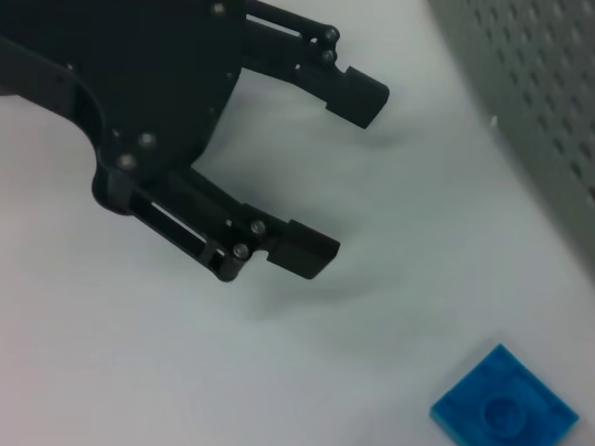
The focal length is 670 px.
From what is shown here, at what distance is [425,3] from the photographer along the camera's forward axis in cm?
29.8

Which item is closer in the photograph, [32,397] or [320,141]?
[32,397]

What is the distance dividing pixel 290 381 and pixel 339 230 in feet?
0.194

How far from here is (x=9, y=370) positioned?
233 millimetres

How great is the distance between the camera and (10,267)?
0.252 metres

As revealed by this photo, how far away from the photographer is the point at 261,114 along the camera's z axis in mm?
277

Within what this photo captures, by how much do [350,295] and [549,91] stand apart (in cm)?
9.4

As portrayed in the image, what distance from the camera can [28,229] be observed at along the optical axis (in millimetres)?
260

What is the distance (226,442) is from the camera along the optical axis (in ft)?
0.706

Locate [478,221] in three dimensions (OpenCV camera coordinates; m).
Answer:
(0.067, -0.001, 0.245)

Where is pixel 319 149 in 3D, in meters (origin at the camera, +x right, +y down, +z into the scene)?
(0.009, -0.029, 0.266)

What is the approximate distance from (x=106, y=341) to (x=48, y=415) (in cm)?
3.0

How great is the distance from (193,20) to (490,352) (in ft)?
0.444

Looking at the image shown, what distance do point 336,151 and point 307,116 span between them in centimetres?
2.1

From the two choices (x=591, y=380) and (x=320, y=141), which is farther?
(x=320, y=141)

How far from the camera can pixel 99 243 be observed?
0.834 ft

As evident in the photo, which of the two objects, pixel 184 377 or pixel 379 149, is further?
pixel 379 149

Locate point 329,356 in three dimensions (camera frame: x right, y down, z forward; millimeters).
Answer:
(11, 45, 226)

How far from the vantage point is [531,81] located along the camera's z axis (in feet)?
0.723

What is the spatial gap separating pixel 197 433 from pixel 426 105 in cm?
15.4

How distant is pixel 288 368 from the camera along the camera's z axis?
225 millimetres
